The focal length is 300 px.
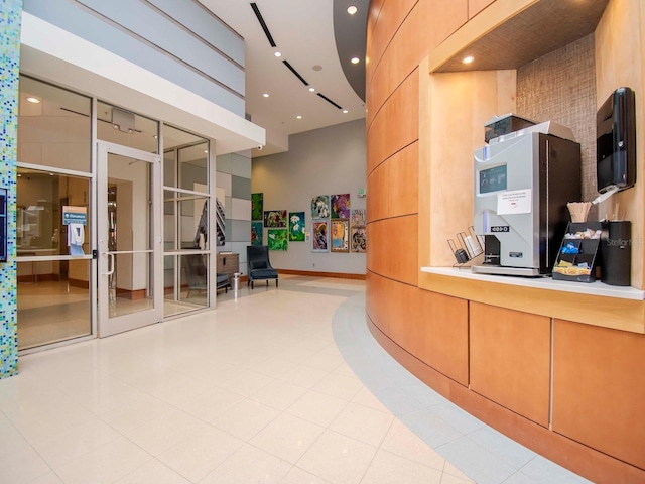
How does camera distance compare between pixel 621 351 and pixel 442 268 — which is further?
pixel 442 268

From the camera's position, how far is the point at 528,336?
1.88 m

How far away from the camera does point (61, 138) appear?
13.1ft

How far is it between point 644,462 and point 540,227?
1275 mm

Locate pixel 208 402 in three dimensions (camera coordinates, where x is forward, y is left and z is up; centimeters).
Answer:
(248, 96, -135)

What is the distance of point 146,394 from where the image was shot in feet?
8.56

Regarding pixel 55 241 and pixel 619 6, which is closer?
pixel 619 6

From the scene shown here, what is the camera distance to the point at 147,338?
13.6ft

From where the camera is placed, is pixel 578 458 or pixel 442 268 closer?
pixel 578 458

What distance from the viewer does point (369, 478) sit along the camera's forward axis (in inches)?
65.6

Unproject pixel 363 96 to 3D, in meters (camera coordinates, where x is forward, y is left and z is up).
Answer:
(8.50, -1.17, 4.18)

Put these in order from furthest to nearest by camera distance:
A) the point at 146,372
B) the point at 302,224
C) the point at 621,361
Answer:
the point at 302,224 > the point at 146,372 > the point at 621,361

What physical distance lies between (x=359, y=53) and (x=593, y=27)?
17.1 ft

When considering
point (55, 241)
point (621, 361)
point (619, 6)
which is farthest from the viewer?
point (55, 241)

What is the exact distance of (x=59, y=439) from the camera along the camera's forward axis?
6.64ft

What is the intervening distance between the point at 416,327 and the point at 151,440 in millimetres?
2304

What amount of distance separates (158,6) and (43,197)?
327cm

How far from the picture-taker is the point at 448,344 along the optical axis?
2459mm

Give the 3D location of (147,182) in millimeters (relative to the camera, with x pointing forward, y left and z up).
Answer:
(5035, 2973, 1020)

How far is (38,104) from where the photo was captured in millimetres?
3793

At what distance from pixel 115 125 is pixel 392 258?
448 centimetres

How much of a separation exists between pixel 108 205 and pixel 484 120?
4891 millimetres

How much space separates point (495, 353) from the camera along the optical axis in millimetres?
2076
